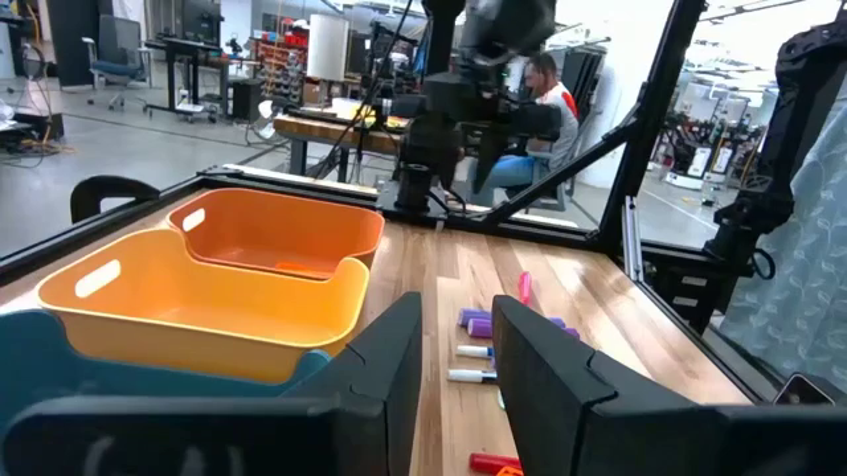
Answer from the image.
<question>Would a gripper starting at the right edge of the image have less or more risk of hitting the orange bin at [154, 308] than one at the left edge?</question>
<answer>Less</answer>
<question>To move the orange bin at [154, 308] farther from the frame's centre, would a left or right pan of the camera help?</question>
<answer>Right</answer>
